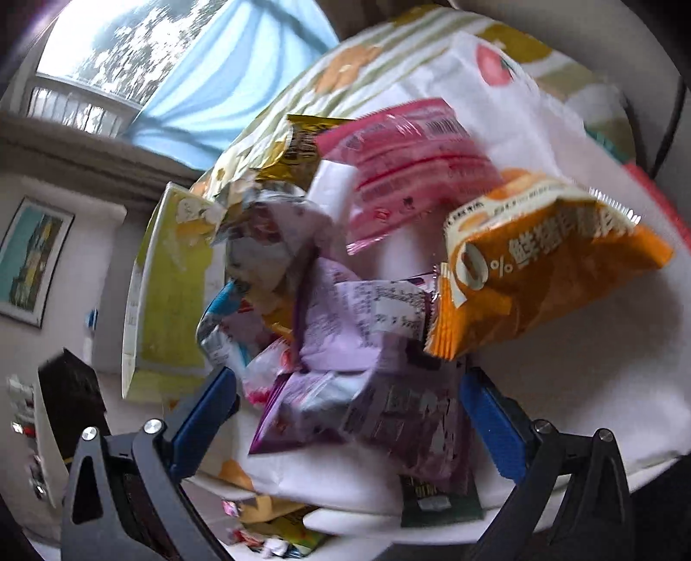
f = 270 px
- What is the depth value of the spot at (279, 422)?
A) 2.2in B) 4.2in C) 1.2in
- B
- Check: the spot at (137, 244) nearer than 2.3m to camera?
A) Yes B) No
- A
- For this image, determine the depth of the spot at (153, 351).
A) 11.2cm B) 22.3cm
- B
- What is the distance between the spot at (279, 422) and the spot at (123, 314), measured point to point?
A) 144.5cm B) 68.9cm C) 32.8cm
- A
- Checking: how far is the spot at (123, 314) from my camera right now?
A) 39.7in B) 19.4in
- A
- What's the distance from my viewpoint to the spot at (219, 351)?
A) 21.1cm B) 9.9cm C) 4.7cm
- A
